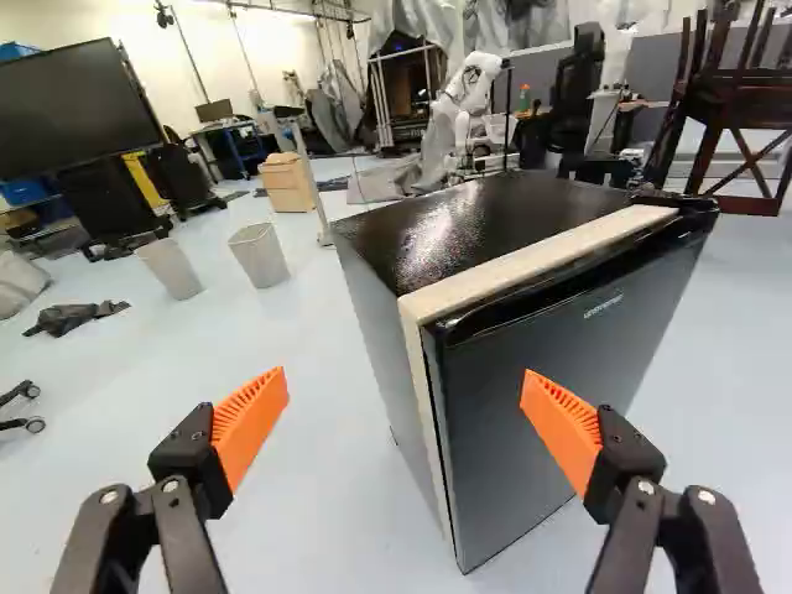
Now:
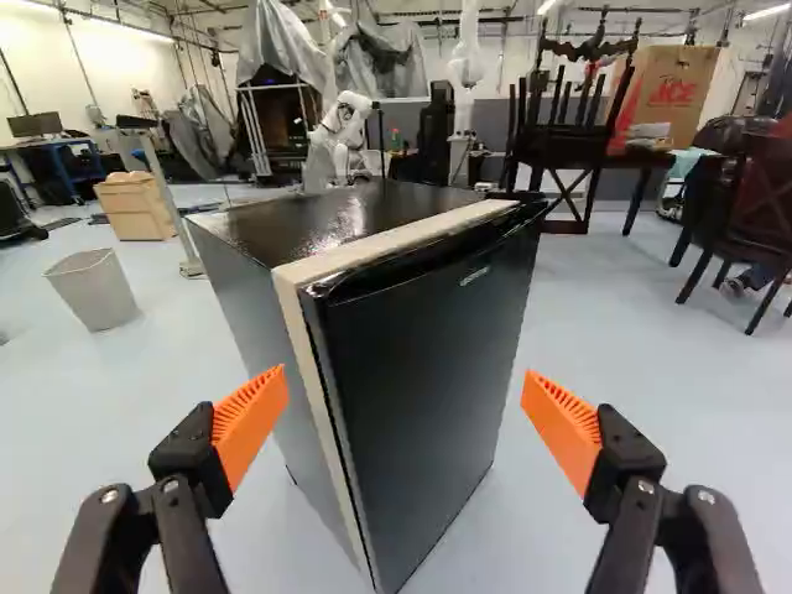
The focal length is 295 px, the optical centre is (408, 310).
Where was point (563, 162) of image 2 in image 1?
[754, 121]
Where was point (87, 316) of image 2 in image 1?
[254, 276]
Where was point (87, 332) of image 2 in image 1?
[253, 288]
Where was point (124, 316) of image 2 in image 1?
[279, 277]
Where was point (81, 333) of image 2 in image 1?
[249, 289]
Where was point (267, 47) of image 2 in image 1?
[398, 11]
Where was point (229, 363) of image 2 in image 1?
[351, 327]
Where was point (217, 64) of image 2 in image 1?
[351, 36]
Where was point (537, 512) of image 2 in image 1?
hidden
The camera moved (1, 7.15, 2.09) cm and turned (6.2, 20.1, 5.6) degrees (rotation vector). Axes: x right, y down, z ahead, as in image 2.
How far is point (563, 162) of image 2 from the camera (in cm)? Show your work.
In image 1: (754, 121)
Lens distortion: too large to triangulate
Depth ≈ 188.7 cm
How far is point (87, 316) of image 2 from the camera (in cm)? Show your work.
In image 1: (254, 276)
Lens distortion: too large to triangulate
Depth ≈ 161.8 cm
